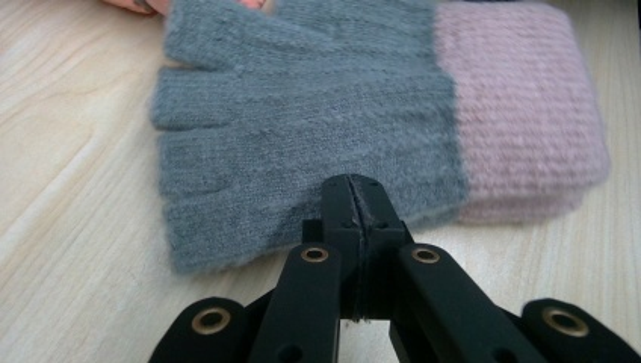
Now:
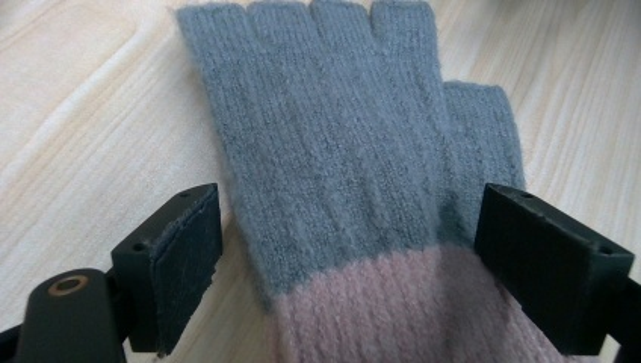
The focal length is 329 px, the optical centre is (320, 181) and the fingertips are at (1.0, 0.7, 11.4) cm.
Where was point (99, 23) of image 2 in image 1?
[53, 132]
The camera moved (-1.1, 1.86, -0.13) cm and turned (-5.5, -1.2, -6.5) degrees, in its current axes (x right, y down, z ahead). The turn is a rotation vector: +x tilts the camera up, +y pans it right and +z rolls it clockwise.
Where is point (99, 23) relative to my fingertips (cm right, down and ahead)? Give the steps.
Same point in image 1: (53, 132)
Lens distortion: small
Without the rotation = (53, 132) rotated by (5.5, 1.2, 6.5) degrees = (67, 70)
Shift in y = 70 - 23 = 47 px
Pixels from centre = 70 - 181 = -111 px
Depth = (focal length × move down - pixels from centre × move ahead) / shift = (329 × 1.86 - (-111) × (-0.13)) / 47 = (611.94 - 14.43) / 47 = 597.51 / 47 = 12.7 cm
Right of the camera ≈ -8.7 cm
Down from the camera ≈ -6.2 cm
From the fingertips = (right, down, depth) - fingertips = (-8.7, -6.2, 12.7) - (1.0, 0.7, 11.4) = (-9.7, -6.9, 1.3) cm
Would the fingertips close on that exact spot? no
